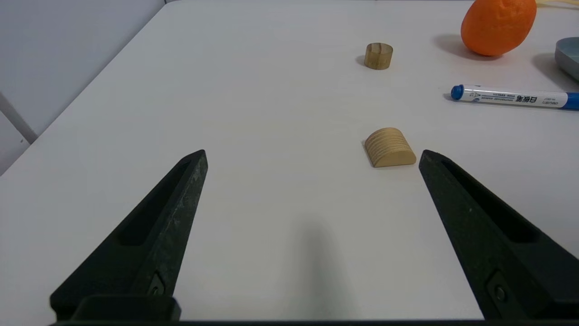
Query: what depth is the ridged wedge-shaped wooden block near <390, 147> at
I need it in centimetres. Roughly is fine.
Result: Its depth is about 24 centimetres.
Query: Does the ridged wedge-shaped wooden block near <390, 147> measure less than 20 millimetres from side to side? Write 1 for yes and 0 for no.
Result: 0
